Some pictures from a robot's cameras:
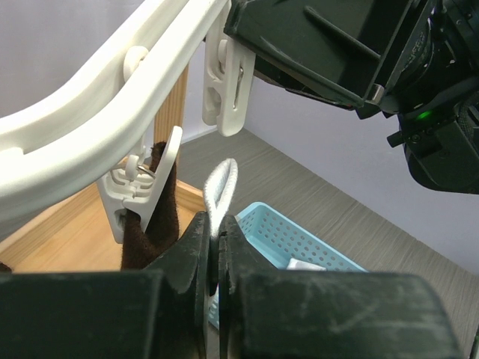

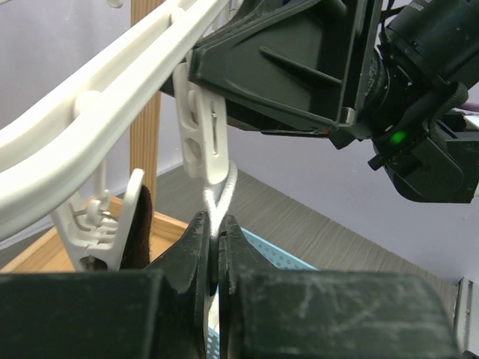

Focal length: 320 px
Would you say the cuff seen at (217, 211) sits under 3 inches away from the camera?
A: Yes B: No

B: No

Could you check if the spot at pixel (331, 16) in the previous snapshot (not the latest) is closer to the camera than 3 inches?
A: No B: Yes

A: No

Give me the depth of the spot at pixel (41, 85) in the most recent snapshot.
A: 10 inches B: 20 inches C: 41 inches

B: 20 inches

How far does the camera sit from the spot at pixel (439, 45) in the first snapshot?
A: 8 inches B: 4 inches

A: 8 inches

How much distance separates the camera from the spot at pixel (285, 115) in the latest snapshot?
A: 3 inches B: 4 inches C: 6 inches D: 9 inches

C: 6 inches

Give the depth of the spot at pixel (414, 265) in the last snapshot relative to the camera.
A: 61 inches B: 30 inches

B: 30 inches

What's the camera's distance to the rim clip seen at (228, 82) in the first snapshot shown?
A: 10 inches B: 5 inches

B: 5 inches

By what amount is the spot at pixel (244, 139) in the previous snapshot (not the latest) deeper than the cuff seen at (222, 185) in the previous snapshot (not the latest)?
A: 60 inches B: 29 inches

B: 29 inches

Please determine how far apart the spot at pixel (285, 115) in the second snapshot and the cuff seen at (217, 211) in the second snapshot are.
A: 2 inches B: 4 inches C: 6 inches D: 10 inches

A: 2 inches

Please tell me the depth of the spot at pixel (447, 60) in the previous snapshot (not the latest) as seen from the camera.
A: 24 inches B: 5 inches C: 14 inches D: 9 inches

D: 9 inches

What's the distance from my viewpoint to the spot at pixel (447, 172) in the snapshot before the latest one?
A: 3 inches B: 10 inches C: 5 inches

B: 10 inches

